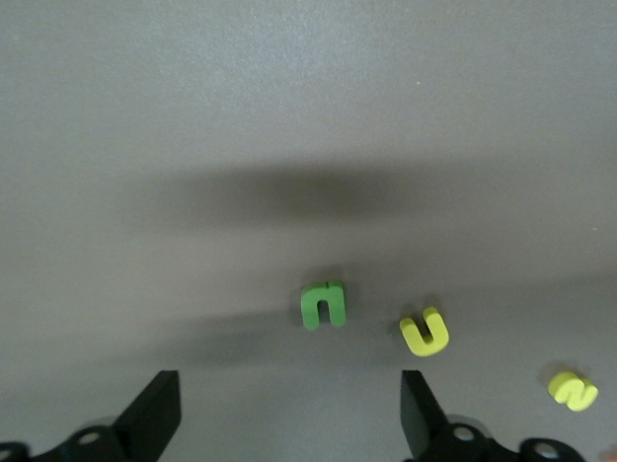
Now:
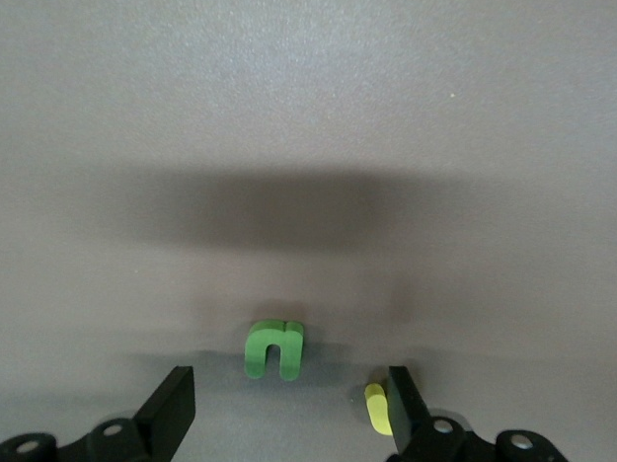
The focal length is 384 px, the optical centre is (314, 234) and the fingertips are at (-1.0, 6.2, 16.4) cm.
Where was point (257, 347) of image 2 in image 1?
[310, 304]
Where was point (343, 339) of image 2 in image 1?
[376, 288]
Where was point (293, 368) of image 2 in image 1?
[341, 316]
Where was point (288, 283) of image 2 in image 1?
[324, 252]
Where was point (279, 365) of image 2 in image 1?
[329, 315]
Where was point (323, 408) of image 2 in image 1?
[369, 344]
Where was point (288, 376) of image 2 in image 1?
[338, 323]
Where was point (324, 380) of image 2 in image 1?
[366, 322]
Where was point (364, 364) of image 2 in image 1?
[396, 304]
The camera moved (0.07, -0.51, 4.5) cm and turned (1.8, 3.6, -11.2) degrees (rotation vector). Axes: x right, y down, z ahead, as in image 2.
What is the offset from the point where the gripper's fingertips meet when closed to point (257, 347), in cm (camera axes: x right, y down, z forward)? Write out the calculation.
Match in image 1: (310, 304)
Lens distortion: small
Corrected for the turn = (310, 304) rotated by (-1.8, -3.6, 11.2) degrees = (271, 312)
Disparity in y = 312 - 347 = -35 px
Pixels from centre = 312 - 234 = 78 px
Depth = (focal length × move down - pixels from centre × move ahead) / disparity = (384 × (-0.51) - 78 × 4.5) / (-35) = (-195.84 - 351) / (-35) = -546.84 / (-35) = 15.6 cm
Right of the camera = (x - centre x) × depth / focal length = (257 - 314) × 15.6 / 384 = -2.3 cm
Down from the camera = (y - centre y) × depth / focal length = (347 - 234) × 15.6 / 384 = 4.6 cm
From the fingertips = (right, down, depth) - fingertips = (-2.3, 4.6, 15.6) - (-1.0, 6.2, 16.4) = (-1.3, -1.6, -0.8) cm
Between the fingers? maybe
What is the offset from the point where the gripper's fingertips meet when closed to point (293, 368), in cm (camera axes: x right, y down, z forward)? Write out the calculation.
Match in image 1: (341, 316)
Lens distortion: small
Corrected for the turn = (341, 316) rotated by (-1.8, -3.6, 11.2) degrees = (299, 330)
Disparity in y = 330 - 368 = -38 px
Pixels from centre = 330 - 234 = 96 px
Depth = (focal length × move down - pixels from centre × move ahead) / disparity = (384 × (-0.51) - 96 × 4.5) / (-38) = (-195.84 - 432) / (-38) = -627.84 / (-38) = 16.5 cm
Right of the camera = (x - centre x) × depth / focal length = (293 - 314) × 16.5 / 384 = -0.9 cm
Down from the camera = (y - centre y) × depth / focal length = (368 - 234) × 16.5 / 384 = 5.8 cm
From the fingertips = (right, down, depth) - fingertips = (-0.9, 5.8, 16.5) - (-1.0, 6.2, 16.4) = (0.1, -0.4, 0.1) cm
Between the fingers? yes
